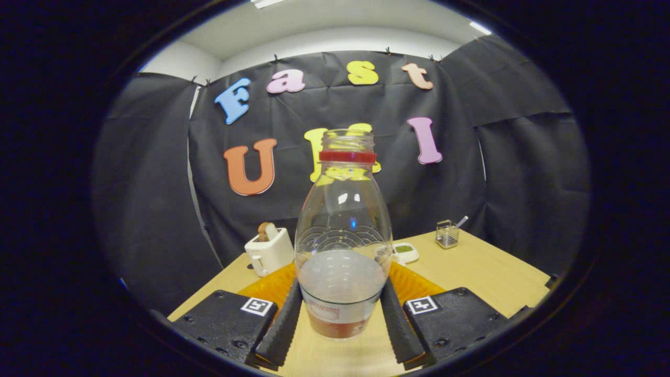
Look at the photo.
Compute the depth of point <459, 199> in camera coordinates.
86.1 cm

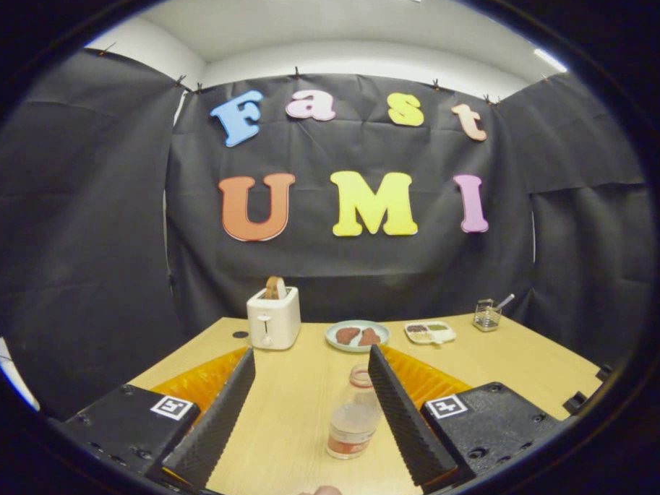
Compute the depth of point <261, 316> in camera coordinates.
58.5 cm

